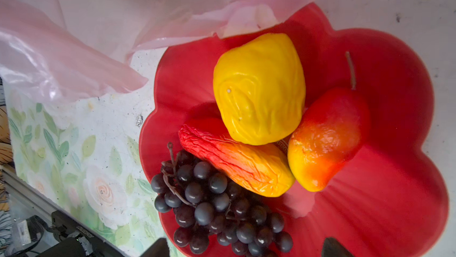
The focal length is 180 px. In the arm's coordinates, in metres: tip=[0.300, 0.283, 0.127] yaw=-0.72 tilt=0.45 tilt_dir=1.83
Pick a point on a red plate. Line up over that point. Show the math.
Red plate: at (383, 197)
Spot straight below the gripper: (274, 187)
Gap right in the picture ≈ 0.084 m
Gap up in the picture ≈ 0.002 m
Picture right, in the arm's axes = (cos(yaw), sin(yaw)) = (cos(-0.72), sin(-0.72)) = (0.752, -0.659)
Picture up, in the arm's axes = (-sin(yaw), cos(yaw)) = (0.659, 0.752)
Move = gap right × picture right + gap up × picture up = 0.084 × (0.752, -0.659) + 0.002 × (0.659, 0.752) = (0.064, -0.054) m
Target = tip + move = (0.300, 0.283) + (0.064, -0.054) = (0.364, 0.229) m
Distance to move = √(0.064² + (-0.054)²) = 0.084 m
Lined up before the move (within 0.02 m)? 0.084 ≥ 0.02, so no
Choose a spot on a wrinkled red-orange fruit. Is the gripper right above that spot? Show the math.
Wrinkled red-orange fruit: at (235, 166)
Spot straight below the gripper: (274, 187)
Gap right in the picture ≈ -0.034 m
Gap up in the picture ≈ 0.016 m
Picture right, in the arm's axes = (cos(yaw), sin(yaw)) = (cos(-0.72), sin(-0.72)) = (0.752, -0.659)
Picture up, in the arm's axes = (-sin(yaw), cos(yaw)) = (0.659, 0.752)
Move = gap right × picture right + gap up × picture up = -0.034 × (0.752, -0.659) + 0.016 × (0.659, 0.752) = (-0.015, 0.034) m
Target = tip + move = (0.300, 0.283) + (-0.015, 0.034) = (0.285, 0.317) m
Distance to move = √((-0.015)² + 0.034²) = 0.037 m
Lined up (within 0.02 m)? 0.037 ≥ 0.02, so no
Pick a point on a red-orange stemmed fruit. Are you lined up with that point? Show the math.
Red-orange stemmed fruit: at (327, 138)
Spot straight below the gripper: (274, 187)
Gap right in the picture ≈ 0.038 m
Gap up in the picture ≈ 0.046 m
Picture right, in the arm's axes = (cos(yaw), sin(yaw)) = (cos(-0.72), sin(-0.72)) = (0.752, -0.659)
Picture up, in the arm's axes = (-sin(yaw), cos(yaw)) = (0.659, 0.752)
Move = gap right × picture right + gap up × picture up = 0.038 × (0.752, -0.659) + 0.046 × (0.659, 0.752) = (0.059, 0.010) m
Target = tip + move = (0.300, 0.283) + (0.059, 0.010) = (0.359, 0.293) m
Distance to move = √(0.059² + 0.010²) = 0.060 m
Lined up (within 0.02 m)? 0.060 ≥ 0.02, so no
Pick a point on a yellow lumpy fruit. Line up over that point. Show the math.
Yellow lumpy fruit: at (258, 88)
Spot straight below the gripper: (274, 187)
Gap right in the picture ≈ -0.004 m
Gap up in the picture ≈ 0.078 m
Picture right, in the arm's axes = (cos(yaw), sin(yaw)) = (cos(-0.72), sin(-0.72)) = (0.752, -0.659)
Picture up, in the arm's axes = (-sin(yaw), cos(yaw)) = (0.659, 0.752)
Move = gap right × picture right + gap up × picture up = -0.004 × (0.752, -0.659) + 0.078 × (0.659, 0.752) = (0.048, 0.061) m
Target = tip + move = (0.300, 0.283) + (0.048, 0.061) = (0.348, 0.344) m
Distance to move = √(0.048² + 0.061²) = 0.078 m
Lined up before the move (within 0.02 m)? 0.078 ≥ 0.02, so no
